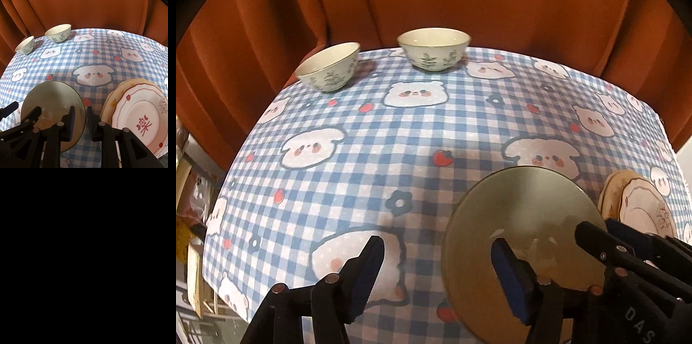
what is distance of the cream plate near (x=126, y=85) to the camera
Tell me briefly.
Somewhere near 153mm.
which one closer to camera, point (x=65, y=108) or point (x=99, y=136)? Answer in a sentence.
Point (x=99, y=136) is nearer the lens.
How far away does the olive-green plate near (x=53, y=98) sit from the point where this was shot? Tell me briefly.
Depth: 150mm.
Okay, point (x=48, y=31) versus point (x=57, y=99): which one's closer to the camera? Tell me briefly.
Looks like point (x=57, y=99).
Find the distance between point (x=75, y=20) and the camera. Answer in a sentence.
I'd say 340mm.
Checking: how far is point (x=97, y=120) from my camera right now? Tell me briefly.
Roughly 85mm from the viewpoint.
